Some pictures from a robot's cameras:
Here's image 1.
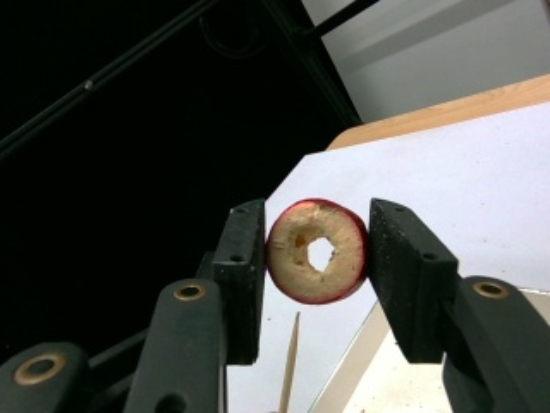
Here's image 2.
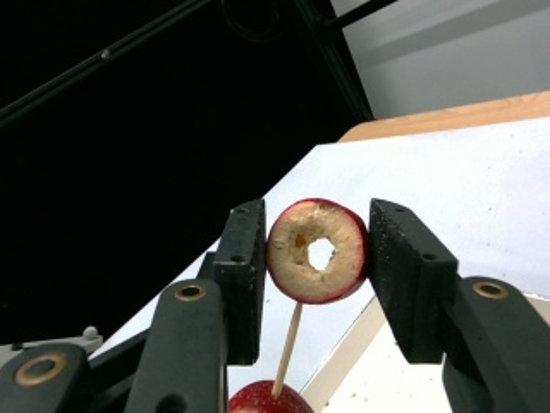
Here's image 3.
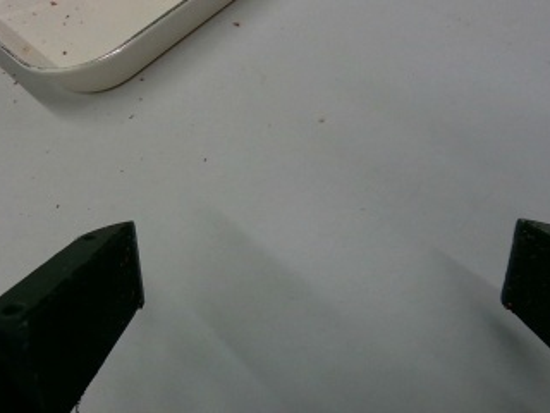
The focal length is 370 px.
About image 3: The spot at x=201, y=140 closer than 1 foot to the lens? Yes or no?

Yes.

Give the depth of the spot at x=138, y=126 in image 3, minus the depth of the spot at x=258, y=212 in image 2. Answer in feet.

0.2 feet.

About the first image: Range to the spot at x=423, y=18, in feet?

4.7 feet.

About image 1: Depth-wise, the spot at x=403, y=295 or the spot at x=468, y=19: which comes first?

The spot at x=403, y=295.

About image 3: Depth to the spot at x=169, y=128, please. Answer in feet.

0.5 feet.

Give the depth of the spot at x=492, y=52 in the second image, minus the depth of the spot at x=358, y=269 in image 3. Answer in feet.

4.1 feet.

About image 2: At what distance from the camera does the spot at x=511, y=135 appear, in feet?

1.2 feet.

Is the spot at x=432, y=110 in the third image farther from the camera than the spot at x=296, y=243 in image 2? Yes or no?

Yes.

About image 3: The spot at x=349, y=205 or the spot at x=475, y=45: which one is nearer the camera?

The spot at x=349, y=205.

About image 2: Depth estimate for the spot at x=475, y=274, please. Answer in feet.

0.8 feet.

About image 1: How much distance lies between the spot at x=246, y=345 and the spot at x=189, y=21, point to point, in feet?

3.9 feet.

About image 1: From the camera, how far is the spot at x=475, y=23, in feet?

4.3 feet.

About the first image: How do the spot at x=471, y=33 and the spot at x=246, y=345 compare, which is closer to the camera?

The spot at x=246, y=345.

